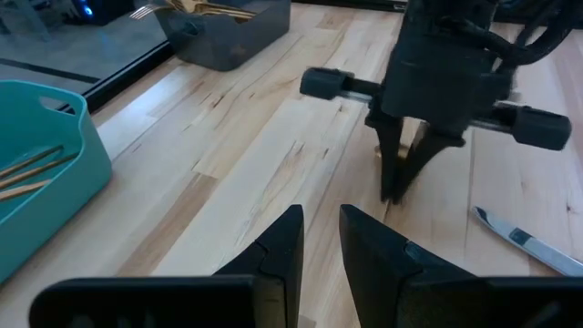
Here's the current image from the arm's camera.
If the hand keeps moving straight where it points, how far until the fingertips are level with the knife, in centimetres?
8.5
How big is the sideways gap from the hand to the knife, and which way, in centimetres?
17.6 to the right
Robot, how far up or down in your own frame do you need to shift to line up with the knife, in centimetres?
7.9 down
